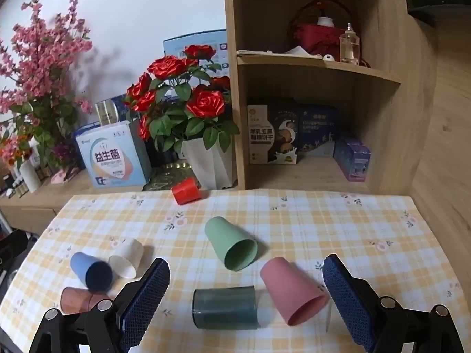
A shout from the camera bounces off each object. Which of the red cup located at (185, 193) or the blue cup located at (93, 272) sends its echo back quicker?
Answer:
the blue cup
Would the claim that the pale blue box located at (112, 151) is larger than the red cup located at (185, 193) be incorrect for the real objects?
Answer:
no
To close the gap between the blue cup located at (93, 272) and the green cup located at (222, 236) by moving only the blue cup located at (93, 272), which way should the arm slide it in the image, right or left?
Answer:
right
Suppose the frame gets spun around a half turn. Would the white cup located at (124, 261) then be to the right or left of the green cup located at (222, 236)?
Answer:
right
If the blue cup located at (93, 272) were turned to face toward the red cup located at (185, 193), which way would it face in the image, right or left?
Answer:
right
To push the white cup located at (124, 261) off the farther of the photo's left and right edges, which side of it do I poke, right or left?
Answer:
left
